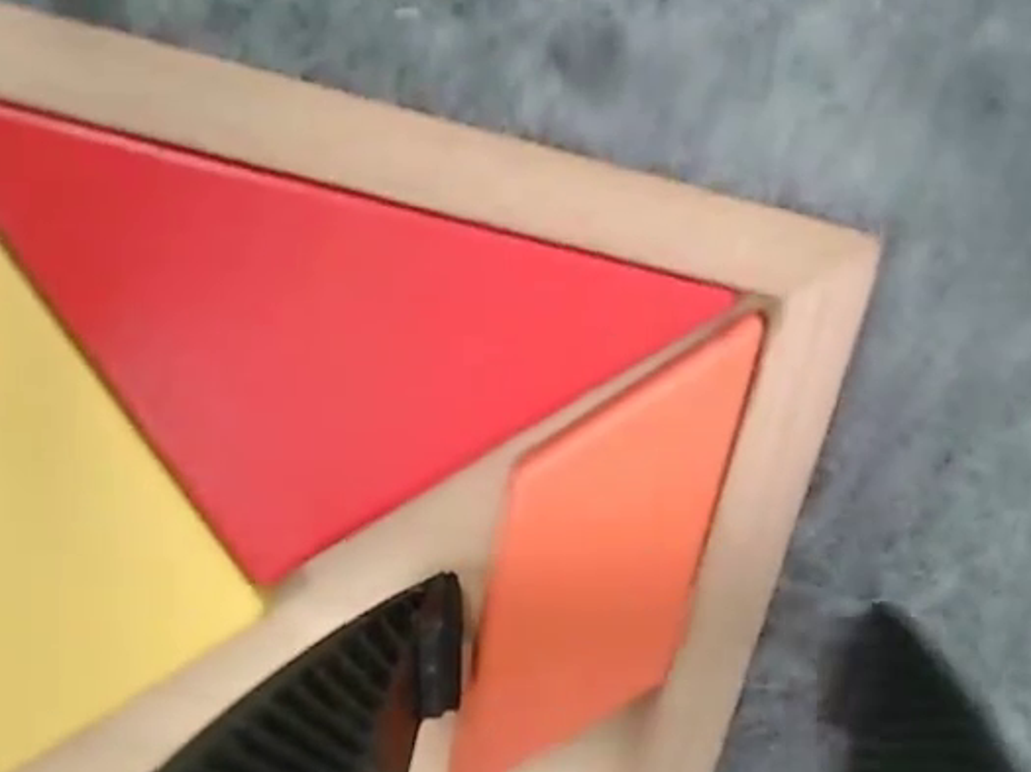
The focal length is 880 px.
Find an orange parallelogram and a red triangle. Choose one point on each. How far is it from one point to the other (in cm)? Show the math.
Orange parallelogram: at (611, 560), depth ≈ 11.3 cm
Red triangle: at (307, 342), depth ≈ 10.3 cm
Offset in the image plane ≈ 4.5 cm
Depth offset = 11.3 − 10.3 = 1.0 cm
Total distance = √(offset in the image plane² + depth offset²) = √(4.5² + 1.0²) = 4.6 cm
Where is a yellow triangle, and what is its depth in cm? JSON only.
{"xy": [12, 519], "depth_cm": 10.7}
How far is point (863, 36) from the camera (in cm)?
10.5
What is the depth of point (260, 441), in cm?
10.6
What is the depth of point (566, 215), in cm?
10.1
